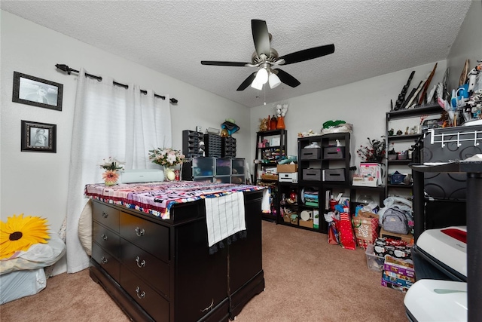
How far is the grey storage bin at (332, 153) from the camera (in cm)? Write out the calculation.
Opposite edges: (323, 153), (344, 153)
Physical span ≈ 35.7 cm
Span in the image = 344 − 323 = 21 px
Focal length ≈ 190 px
Distance from the camera = focal length × physical span ÷ span in the image = 190 × 35.7 ÷ 21 = 323.0 cm
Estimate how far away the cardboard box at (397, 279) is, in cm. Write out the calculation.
Opposite edges: (381, 276), (413, 283)
Physical span ≈ 29.2 cm
Span in the image = √((413 − 381)² + (283 − 276)²) = 33 px
Distance from the camera = focal length × physical span ÷ span in the image = 190 × 29.2 ÷ 33 = 168.1 cm
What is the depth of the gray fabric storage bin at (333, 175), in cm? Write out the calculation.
Opposite edges: (323, 175), (345, 175)
Physical span ≈ 35.2 cm
Span in the image = 345 − 323 = 22 px
Distance from the camera = focal length × physical span ÷ span in the image = 190 × 35.2 ÷ 22 = 304.0 cm
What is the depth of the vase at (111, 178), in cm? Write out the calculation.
Opposite edges: (102, 177), (118, 177)
Physical span ≈ 16.2 cm
Span in the image = 118 − 102 = 16 px
Distance from the camera = focal length × physical span ÷ span in the image = 190 × 16.2 ÷ 16 = 192.4 cm
